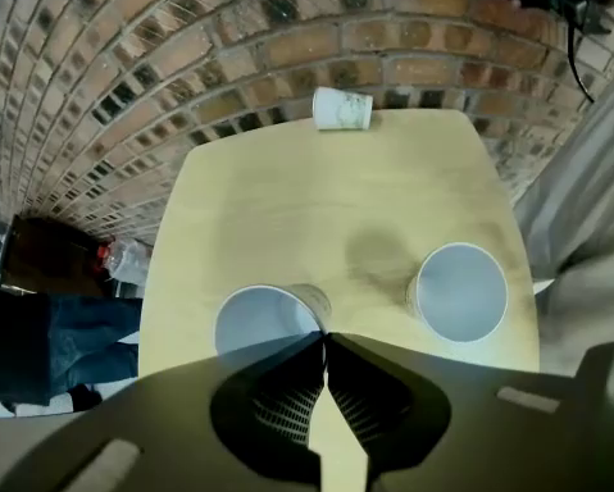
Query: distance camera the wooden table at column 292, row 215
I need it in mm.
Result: Looks like 267 millimeters.
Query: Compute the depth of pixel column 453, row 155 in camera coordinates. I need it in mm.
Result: It's 233 millimeters away.
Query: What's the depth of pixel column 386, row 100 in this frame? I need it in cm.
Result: Pixel column 386, row 100 sits about 28.3 centimeters away.
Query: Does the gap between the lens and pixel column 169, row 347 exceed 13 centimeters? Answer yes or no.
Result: yes
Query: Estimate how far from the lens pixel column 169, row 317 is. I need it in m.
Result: I'd say 0.269 meters.
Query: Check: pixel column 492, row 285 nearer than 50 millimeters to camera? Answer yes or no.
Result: no
